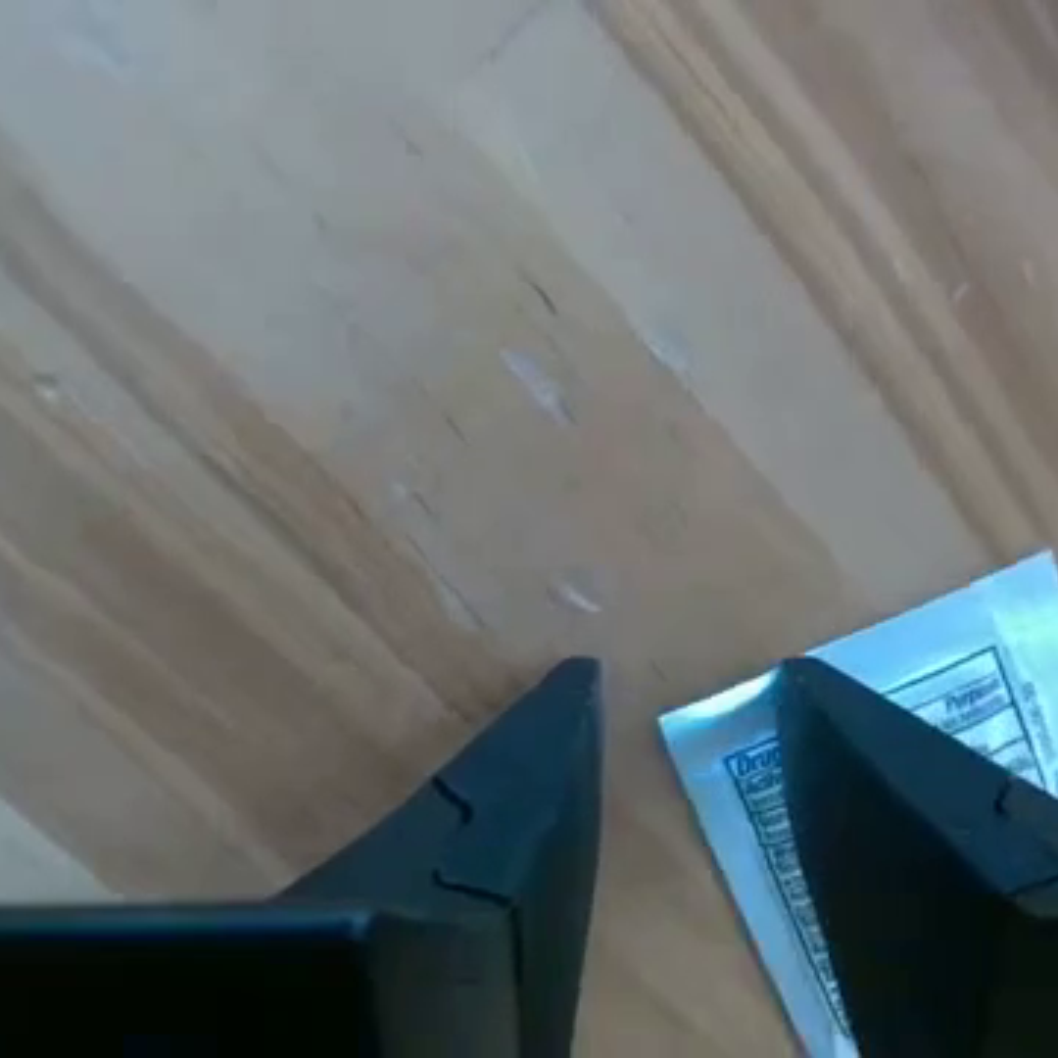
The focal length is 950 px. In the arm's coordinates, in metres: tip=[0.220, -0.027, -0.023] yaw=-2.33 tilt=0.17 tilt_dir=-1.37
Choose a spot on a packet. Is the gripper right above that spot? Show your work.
Packet: pixel (1012, 653)
Spot straight below the gripper: (695, 695)
Error right in the image ≈ 0.038 m
Error up in the image ≈ 0.004 m
Image right, in the arm's axes = (cos(yaw), sin(yaw)) = (cos(-2.33), sin(-2.33)) = (-0.688, -0.725)
Image up, in the arm's axes = (-sin(yaw), cos(yaw)) = (0.725, -0.688)
Move = error right * image right + error up * image up = 0.038 * (-0.688, -0.725) + 0.004 * (0.725, -0.688) = (-0.023, -0.030) m
Goal = tip + move = (0.220, -0.027) + (-0.023, -0.030) = (0.197, -0.057) m
Distance to move = sqrt((-0.023)^2 + (-0.030)^2) = 0.038 m
Lined up (within 0.02 m)? 0.038 >= 0.02, so no
